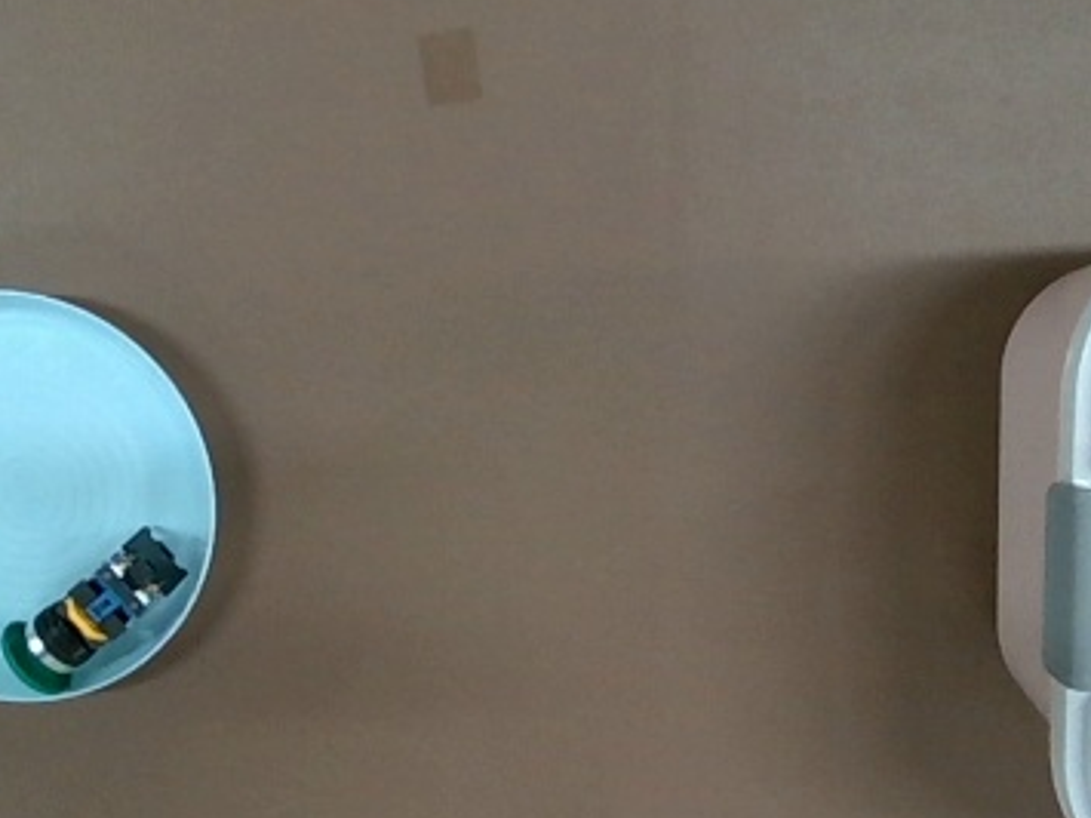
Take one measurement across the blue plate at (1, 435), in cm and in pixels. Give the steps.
True span ≈ 18.3 cm
Opposite edges: (10, 293), (10, 699)
Apparent span = 699 - 293 = 406 px
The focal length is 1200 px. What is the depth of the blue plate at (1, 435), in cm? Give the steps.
Distance from the camera = focal length × true span / apparent span = 1200 × 18.3 / 406 = 54.1 cm
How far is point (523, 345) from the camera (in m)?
0.514
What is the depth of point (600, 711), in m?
0.540
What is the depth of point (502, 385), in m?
0.518
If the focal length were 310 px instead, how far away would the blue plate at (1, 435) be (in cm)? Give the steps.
Distance from the camera = focal length × true span / apparent span = 310 × 18.3 / 406 = 14.0 cm
